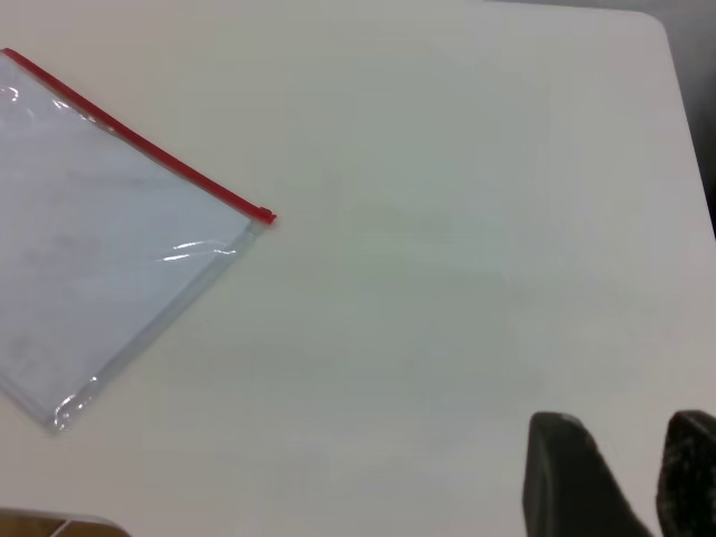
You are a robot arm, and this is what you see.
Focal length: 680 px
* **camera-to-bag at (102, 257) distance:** 54.9 cm
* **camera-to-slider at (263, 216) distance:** 57.2 cm
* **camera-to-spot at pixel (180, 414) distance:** 48.7 cm
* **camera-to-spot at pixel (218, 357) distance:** 50.8 cm
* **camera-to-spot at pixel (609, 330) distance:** 52.5 cm
